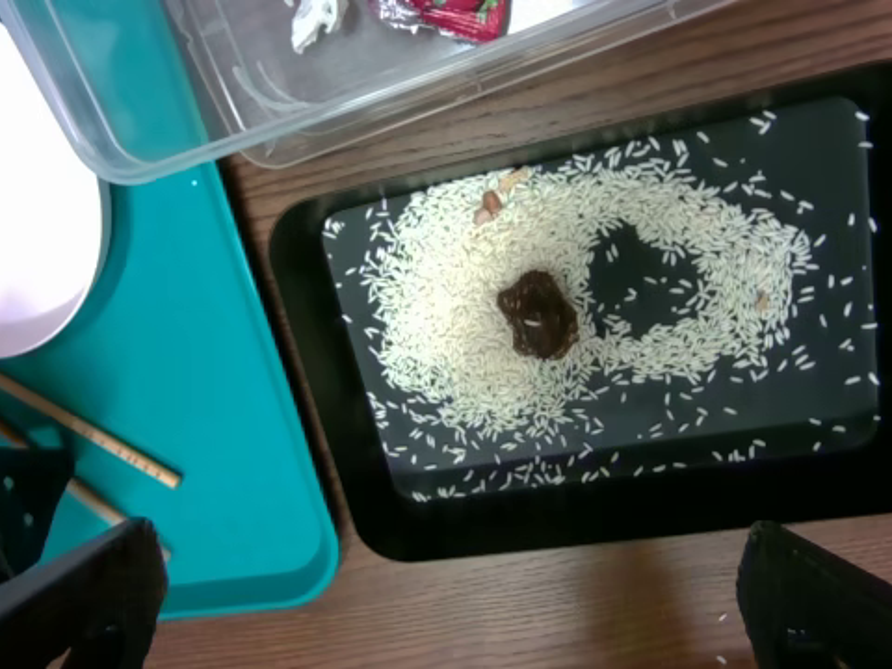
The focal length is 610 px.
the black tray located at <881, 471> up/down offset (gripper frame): down by 10.8 centimeters
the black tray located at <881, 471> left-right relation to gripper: right
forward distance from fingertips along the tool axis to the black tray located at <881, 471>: 16.2 centimeters
